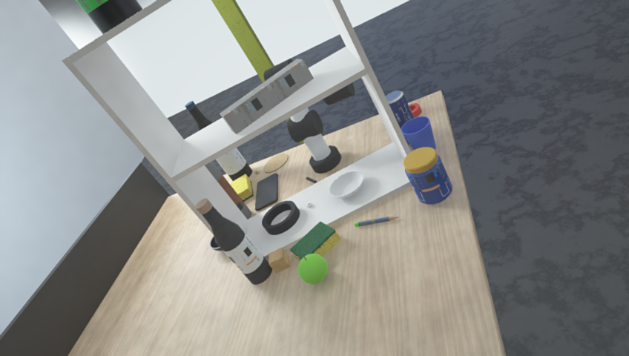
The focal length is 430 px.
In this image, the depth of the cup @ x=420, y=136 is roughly 0.981 meters.
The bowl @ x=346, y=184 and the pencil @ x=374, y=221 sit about 0.176 meters from each other.
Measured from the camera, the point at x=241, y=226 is 1.113 meters away.
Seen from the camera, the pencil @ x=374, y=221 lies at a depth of 0.917 meters.
